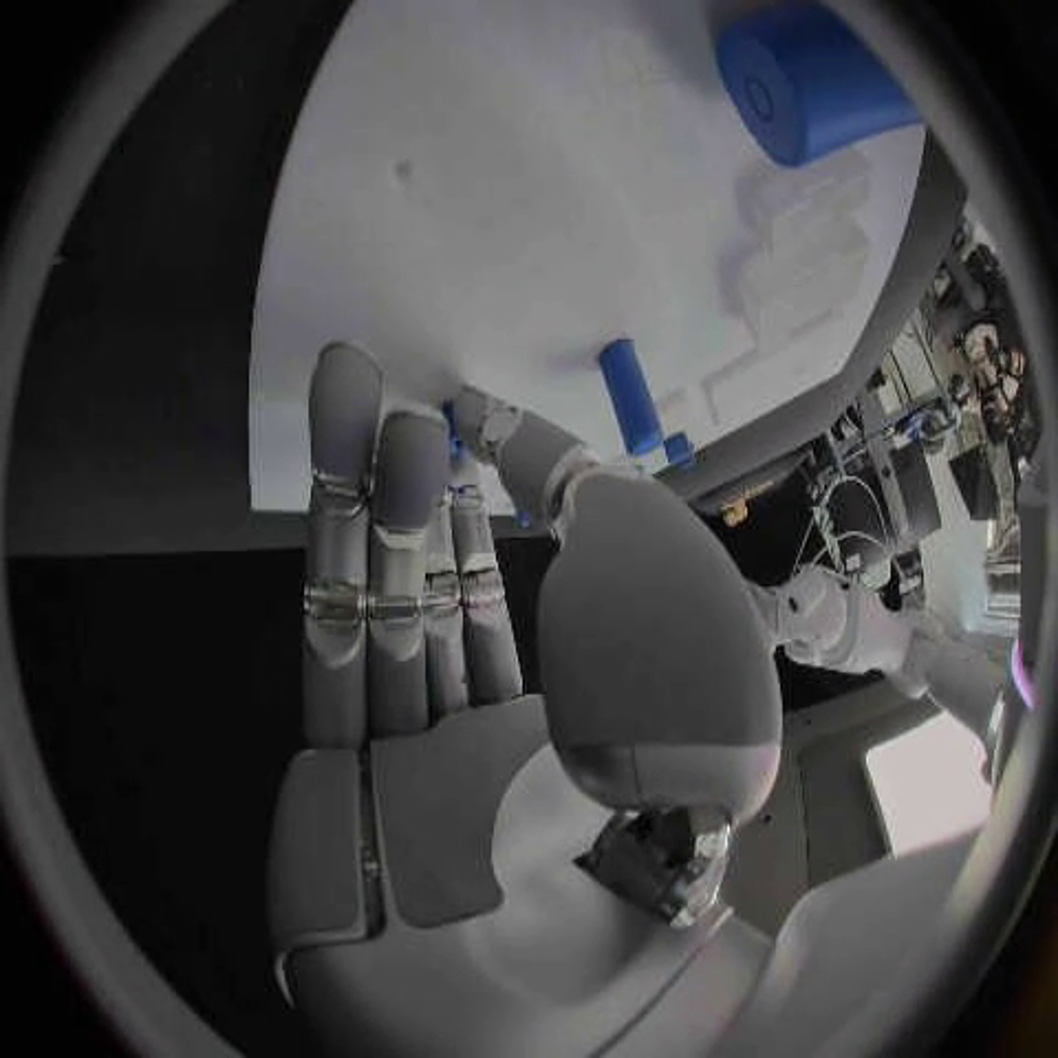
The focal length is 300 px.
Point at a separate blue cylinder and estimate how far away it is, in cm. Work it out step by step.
Pixel: (633, 406)
Edges: (615, 343), (647, 452)
Apparent size = √((647 − 615)² + (452 − 343)²) = 114 px
Physical size ≈ 3.9 cm
Distance from the camera = focal length × physical size ÷ apparent size = 300 × 3.9 ÷ 114 = 10.3 cm
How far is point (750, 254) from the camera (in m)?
0.078
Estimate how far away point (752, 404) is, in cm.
21.5
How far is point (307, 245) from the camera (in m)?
0.047
